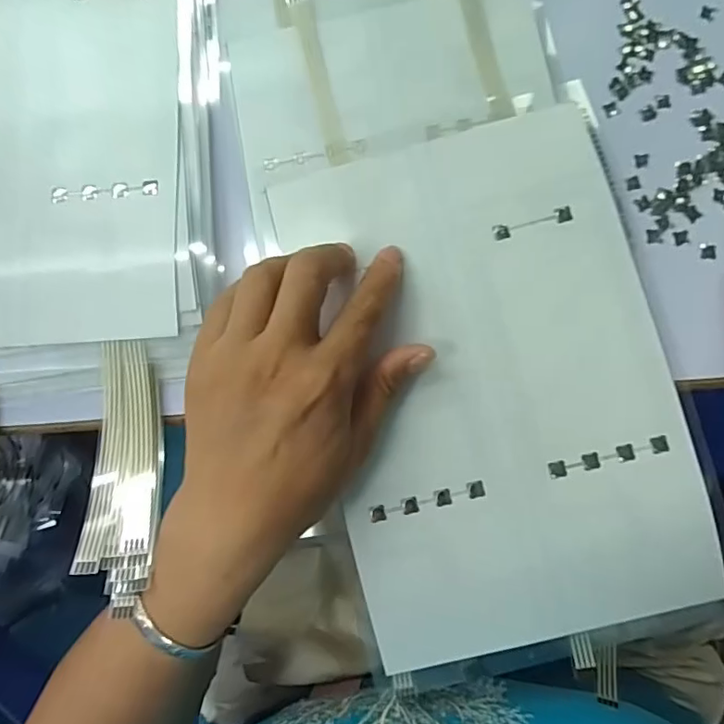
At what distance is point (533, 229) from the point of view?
27.0 centimetres

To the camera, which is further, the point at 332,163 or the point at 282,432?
the point at 332,163

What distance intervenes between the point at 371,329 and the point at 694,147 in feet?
0.644

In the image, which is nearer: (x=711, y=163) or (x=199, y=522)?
(x=199, y=522)

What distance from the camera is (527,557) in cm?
25.5

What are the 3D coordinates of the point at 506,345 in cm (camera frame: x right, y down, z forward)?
(7.2, -0.8, 26.3)

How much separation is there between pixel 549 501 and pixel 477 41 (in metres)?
0.246

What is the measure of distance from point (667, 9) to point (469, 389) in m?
0.233

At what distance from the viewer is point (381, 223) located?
0.278 metres

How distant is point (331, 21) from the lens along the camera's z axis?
0.291 metres

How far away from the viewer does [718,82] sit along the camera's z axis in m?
0.279

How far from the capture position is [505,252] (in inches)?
10.62

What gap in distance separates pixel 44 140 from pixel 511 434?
0.935 ft

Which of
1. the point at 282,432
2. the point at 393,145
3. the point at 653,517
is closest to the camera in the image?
the point at 282,432

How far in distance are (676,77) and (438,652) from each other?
32.2 centimetres

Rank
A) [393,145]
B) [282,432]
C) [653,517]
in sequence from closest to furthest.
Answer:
[282,432]
[653,517]
[393,145]

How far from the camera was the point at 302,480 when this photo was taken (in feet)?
0.716

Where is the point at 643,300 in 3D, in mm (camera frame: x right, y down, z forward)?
(139, -30, 262)

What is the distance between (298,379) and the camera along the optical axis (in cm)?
22.0

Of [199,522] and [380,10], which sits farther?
[380,10]

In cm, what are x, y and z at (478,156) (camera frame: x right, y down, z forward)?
(6.1, -10.9, 27.9)

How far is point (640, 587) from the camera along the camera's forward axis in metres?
0.254

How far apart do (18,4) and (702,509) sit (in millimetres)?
449
